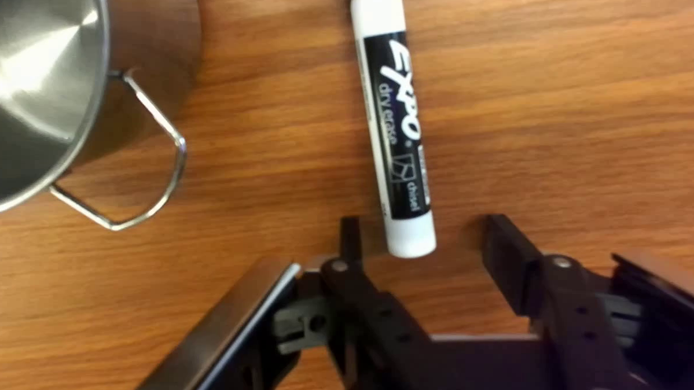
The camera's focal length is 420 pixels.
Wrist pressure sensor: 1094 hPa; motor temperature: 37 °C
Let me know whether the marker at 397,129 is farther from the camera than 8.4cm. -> yes
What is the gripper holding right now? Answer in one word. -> Nothing
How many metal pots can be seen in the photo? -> There is one metal pot, partly in view.
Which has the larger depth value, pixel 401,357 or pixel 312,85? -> pixel 312,85
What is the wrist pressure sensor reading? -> The wrist pressure sensor reads 1094 hPa.
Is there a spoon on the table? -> No, there isn't.
